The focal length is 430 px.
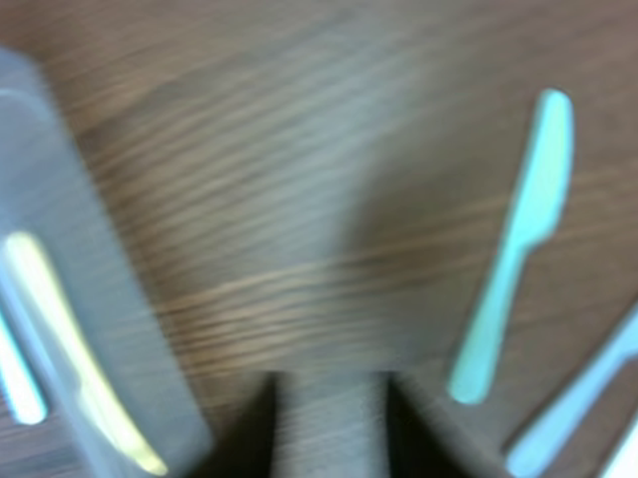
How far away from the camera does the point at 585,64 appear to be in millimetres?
216

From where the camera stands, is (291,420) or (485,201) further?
(291,420)

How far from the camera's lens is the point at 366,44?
22.6 cm

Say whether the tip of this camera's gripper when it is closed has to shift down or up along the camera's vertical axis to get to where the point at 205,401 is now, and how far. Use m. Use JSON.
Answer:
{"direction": "down", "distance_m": 0.068}

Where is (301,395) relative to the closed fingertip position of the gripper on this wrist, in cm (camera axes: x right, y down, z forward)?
(-1.1, 6.1, 16.8)

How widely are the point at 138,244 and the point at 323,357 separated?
0.129 metres

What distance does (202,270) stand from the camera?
0.256 m

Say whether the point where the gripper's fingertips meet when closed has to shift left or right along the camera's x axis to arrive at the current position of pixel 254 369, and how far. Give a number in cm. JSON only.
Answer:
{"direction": "left", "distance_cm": 4.0}

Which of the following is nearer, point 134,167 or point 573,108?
point 573,108

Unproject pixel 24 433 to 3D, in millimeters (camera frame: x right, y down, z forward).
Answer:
(-197, 130, 288)

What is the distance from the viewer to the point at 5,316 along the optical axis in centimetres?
27.0

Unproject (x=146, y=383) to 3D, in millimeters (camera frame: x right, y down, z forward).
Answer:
(-108, 91, 271)

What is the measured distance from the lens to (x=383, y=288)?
0.808ft

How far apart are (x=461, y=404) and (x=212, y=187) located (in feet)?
0.633

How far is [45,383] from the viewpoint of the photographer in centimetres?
27.8

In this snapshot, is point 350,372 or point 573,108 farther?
point 350,372

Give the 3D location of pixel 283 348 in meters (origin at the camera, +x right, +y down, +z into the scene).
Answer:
(-0.021, 0.066, 0.259)

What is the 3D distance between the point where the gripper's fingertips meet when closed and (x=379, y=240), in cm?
15.5

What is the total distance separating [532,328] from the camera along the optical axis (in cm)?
24.0

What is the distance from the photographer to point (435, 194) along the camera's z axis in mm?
235

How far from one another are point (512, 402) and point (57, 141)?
30.7cm

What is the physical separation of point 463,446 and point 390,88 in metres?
0.213

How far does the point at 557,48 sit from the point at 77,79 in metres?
0.261

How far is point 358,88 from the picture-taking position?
0.230 meters

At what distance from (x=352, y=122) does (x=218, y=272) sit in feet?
0.380
